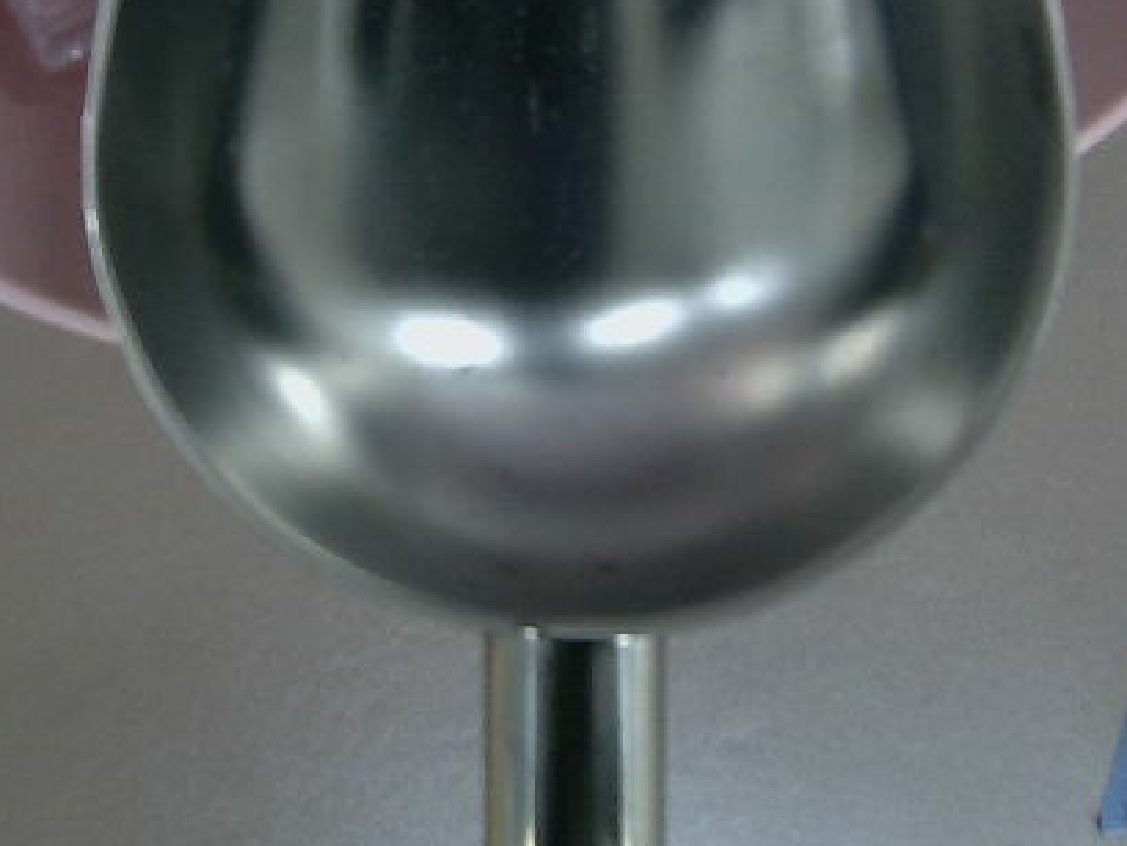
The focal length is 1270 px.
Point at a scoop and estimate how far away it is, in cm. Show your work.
Position in the image: (577, 125)
Edges: (95, 248), (1059, 248)
Size in pixels = 1059 - 95 = 964 px
True size: about 9.4 cm
Distance from the camera = focal length * true size / size in pixels = 1270 * 9.4 / 964 = 12.4 cm
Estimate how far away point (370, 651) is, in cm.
28.6
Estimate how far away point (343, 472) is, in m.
0.124
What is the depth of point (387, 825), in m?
0.310
